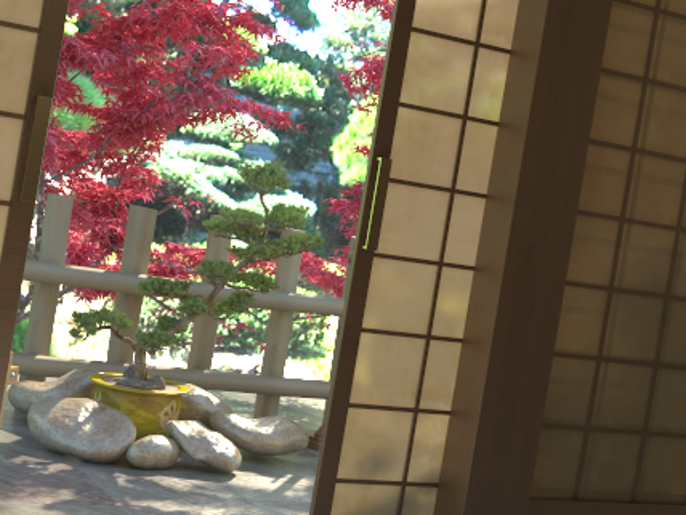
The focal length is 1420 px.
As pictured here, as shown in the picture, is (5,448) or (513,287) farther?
(5,448)

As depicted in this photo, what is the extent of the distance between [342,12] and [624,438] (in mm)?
6558

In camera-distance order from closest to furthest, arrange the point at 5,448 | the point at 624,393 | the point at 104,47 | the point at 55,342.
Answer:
the point at 624,393 → the point at 5,448 → the point at 104,47 → the point at 55,342

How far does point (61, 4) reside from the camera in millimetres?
4171

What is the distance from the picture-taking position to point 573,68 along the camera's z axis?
15.4 feet

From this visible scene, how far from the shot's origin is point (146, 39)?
25.7 ft

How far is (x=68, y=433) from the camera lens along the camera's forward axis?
6031 mm

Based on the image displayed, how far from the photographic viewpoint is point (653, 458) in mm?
5127

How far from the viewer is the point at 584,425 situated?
16.3 ft

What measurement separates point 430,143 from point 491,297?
551 mm

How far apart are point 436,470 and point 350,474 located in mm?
323

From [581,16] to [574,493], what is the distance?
1.67m

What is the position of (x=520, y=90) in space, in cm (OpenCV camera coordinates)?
(59, -56, 470)

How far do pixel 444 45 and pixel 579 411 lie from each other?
4.48 ft

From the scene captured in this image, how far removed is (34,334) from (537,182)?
3.09 m

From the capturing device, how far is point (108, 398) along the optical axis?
6.36 m

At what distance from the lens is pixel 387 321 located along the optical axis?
473 cm

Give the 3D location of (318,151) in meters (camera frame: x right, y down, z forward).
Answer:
(-0.19, -0.82, 11.08)

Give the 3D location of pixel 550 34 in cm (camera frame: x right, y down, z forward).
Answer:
(68, -74, 463)

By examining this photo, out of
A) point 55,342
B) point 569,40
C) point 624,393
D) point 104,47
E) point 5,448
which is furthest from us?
point 55,342

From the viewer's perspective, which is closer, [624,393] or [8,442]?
[624,393]

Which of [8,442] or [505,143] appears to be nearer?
[505,143]

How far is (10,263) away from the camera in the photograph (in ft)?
13.8
